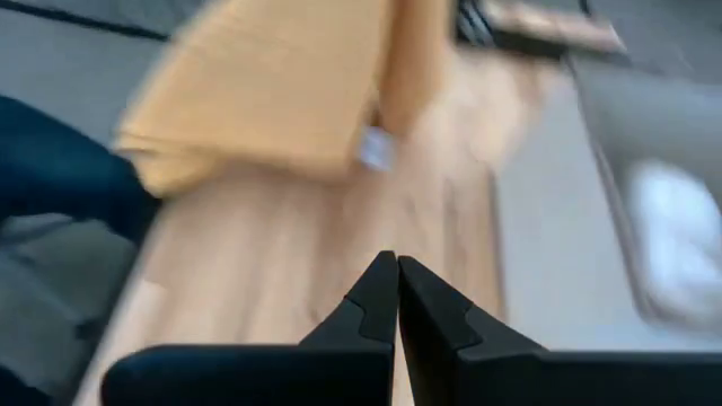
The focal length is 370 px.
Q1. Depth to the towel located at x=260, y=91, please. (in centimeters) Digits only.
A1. 39.8

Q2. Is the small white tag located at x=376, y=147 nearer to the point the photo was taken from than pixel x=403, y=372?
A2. No.

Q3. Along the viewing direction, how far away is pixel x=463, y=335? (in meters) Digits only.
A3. 0.061

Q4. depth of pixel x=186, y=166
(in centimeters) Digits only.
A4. 45.3

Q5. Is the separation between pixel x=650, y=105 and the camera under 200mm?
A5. No.

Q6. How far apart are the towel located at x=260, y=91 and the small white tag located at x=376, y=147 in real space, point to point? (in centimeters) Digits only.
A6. 21.2

